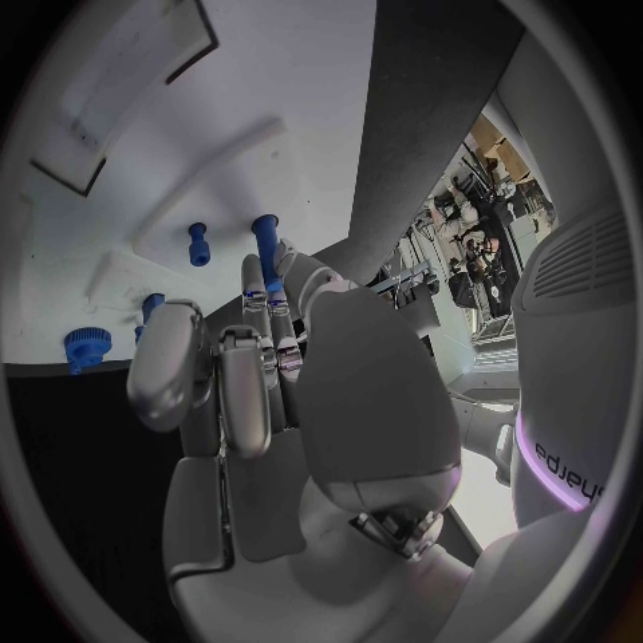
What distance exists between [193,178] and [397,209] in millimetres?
240

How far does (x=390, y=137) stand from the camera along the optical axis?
10.6cm

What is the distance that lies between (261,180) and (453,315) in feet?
11.777

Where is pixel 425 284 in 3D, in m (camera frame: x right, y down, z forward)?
(0.947, -0.253, 1.392)

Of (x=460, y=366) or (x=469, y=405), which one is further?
(x=460, y=366)

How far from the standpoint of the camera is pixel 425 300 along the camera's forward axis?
1373 millimetres

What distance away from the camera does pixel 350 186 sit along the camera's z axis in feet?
0.467

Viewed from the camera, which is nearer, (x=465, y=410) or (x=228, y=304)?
(x=228, y=304)

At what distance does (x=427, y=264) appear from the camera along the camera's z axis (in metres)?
1.305

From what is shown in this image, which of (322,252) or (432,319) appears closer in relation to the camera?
(322,252)

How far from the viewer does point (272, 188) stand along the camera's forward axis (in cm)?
10.5

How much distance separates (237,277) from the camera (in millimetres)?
190

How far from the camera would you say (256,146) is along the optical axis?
0.075 m

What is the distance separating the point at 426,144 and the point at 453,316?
3481mm

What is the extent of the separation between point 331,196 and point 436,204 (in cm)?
291.3

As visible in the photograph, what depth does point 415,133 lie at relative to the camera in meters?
0.106

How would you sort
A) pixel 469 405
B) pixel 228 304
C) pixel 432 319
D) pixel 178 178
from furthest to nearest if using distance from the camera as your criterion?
pixel 432 319 > pixel 469 405 > pixel 228 304 > pixel 178 178

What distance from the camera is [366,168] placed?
0.132 metres

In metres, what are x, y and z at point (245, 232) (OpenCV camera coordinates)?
(-0.055, -0.055, 0.128)

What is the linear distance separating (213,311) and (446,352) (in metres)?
3.563

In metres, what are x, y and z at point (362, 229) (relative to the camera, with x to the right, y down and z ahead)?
(0.065, -0.104, 0.239)

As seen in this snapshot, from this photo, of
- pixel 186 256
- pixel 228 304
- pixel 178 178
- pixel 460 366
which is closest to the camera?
pixel 178 178

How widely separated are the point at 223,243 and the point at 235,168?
5.7cm
